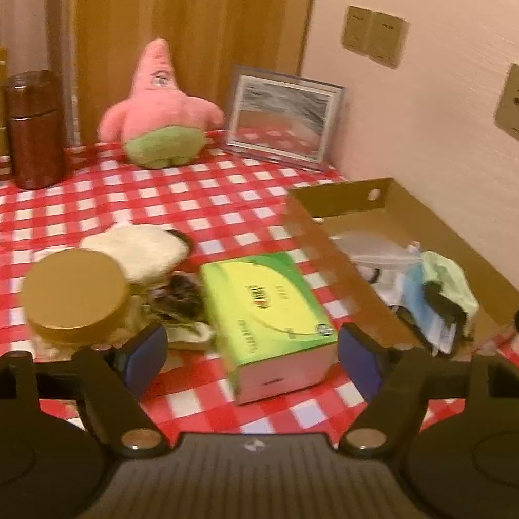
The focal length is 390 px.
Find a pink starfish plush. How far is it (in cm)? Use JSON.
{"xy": [159, 125], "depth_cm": 63.0}
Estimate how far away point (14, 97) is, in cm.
50.4
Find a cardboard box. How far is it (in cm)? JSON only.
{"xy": [276, 338], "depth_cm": 31.9}
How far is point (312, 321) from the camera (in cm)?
34.0
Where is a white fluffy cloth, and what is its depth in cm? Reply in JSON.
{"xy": [145, 250], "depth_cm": 43.8}
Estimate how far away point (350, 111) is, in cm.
70.9
